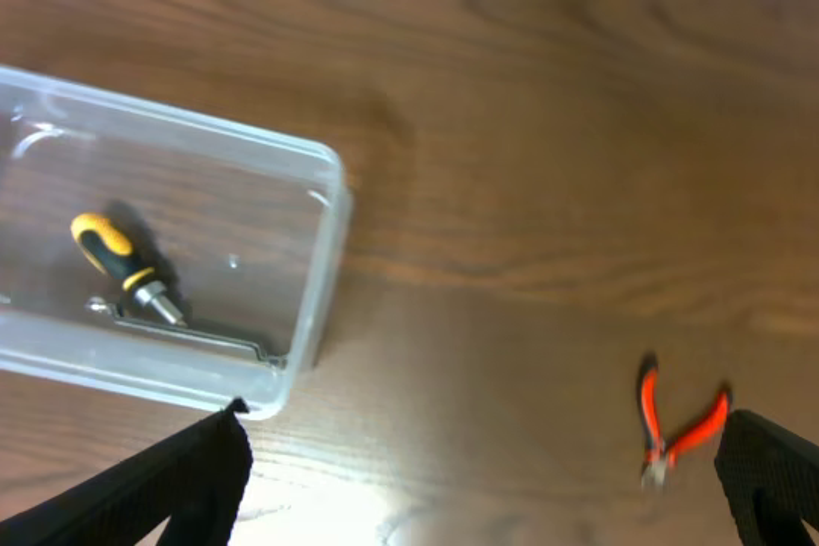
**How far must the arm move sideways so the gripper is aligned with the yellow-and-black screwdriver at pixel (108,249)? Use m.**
Left: 0.287 meters.

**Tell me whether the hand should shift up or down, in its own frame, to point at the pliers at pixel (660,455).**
Down.

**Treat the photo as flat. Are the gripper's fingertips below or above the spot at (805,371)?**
Below.

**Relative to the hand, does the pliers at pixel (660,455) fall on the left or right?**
Right.

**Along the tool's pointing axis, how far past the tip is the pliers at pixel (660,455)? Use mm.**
246 millimeters.

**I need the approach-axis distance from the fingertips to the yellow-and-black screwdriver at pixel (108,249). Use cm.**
27.4 centimeters.

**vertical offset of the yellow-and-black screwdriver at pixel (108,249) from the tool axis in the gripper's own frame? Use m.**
Down: 0.069 meters.

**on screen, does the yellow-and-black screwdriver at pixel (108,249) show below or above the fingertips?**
Above.

